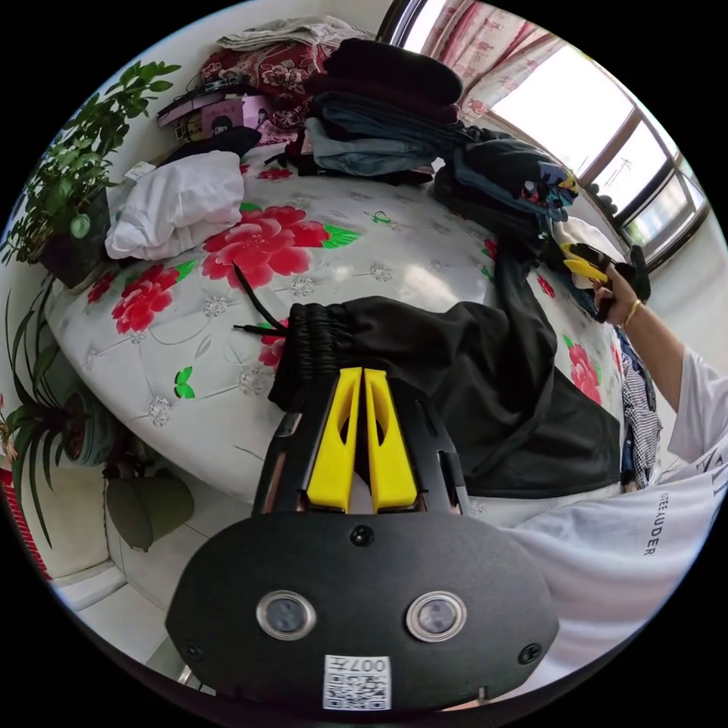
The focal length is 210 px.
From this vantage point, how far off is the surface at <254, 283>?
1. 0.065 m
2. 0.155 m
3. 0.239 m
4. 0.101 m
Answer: 3
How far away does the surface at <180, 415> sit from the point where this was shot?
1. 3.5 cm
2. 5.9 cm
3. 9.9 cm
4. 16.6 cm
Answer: 4
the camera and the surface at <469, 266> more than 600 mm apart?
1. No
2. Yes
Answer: 1
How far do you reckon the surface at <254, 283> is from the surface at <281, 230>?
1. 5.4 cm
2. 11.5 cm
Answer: 2
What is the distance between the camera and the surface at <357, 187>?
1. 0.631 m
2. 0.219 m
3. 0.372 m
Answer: 3
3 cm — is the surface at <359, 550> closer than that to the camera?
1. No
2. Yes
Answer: 1
